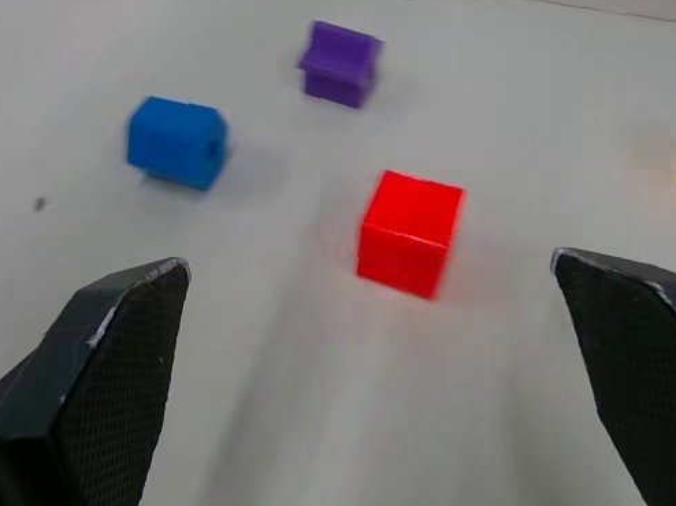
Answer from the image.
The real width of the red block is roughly 0.029 m.
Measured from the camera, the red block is 0.167 m away.
